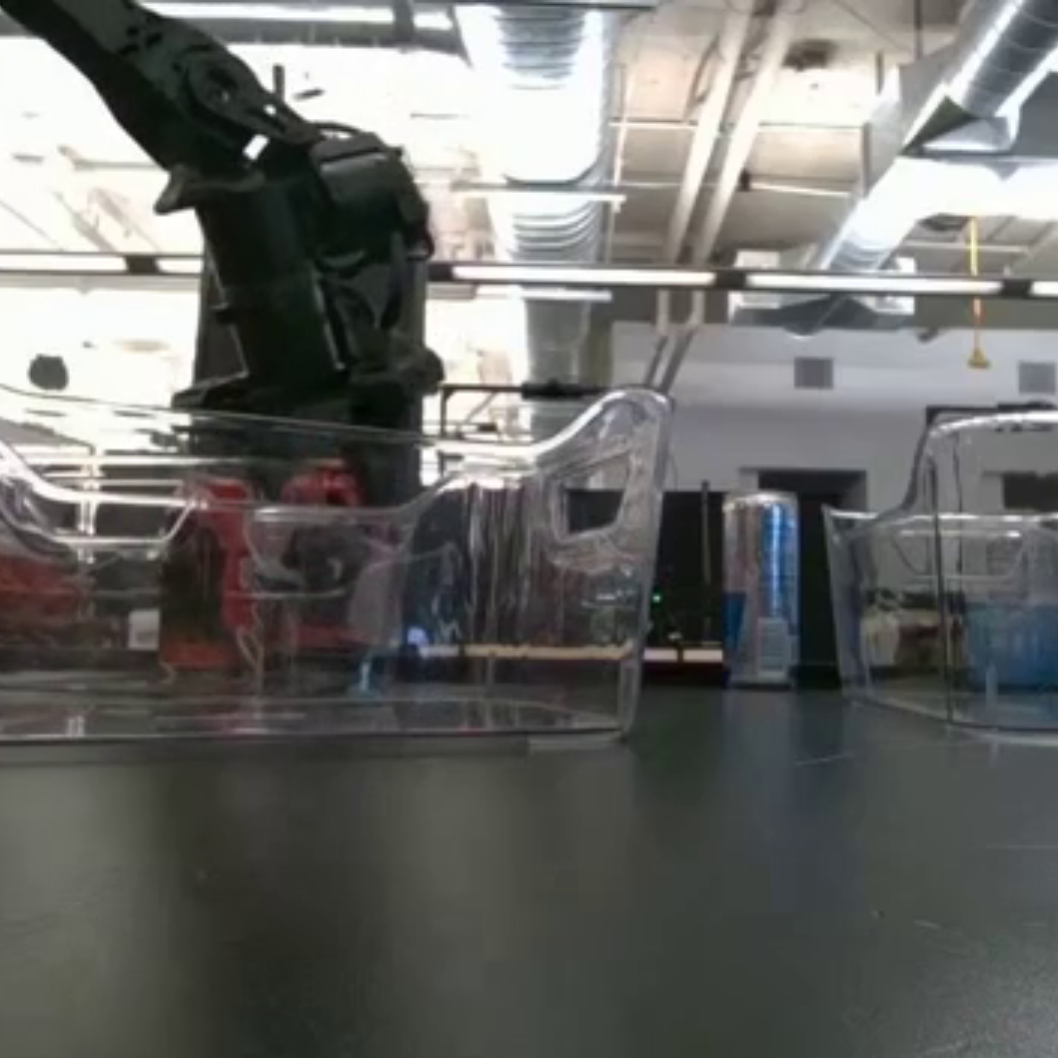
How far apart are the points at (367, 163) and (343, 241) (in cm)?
5.1
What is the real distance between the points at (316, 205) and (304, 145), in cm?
3.5
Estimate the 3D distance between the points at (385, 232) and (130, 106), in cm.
15.4
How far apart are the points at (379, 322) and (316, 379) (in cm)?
7.7
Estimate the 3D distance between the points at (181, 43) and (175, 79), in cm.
2.2
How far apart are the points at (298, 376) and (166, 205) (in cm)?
11.5
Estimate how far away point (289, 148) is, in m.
0.56
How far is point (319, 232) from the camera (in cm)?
59.6
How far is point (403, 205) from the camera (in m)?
0.61
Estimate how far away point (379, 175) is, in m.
0.60
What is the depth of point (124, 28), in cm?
52.7
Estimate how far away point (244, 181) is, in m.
0.55
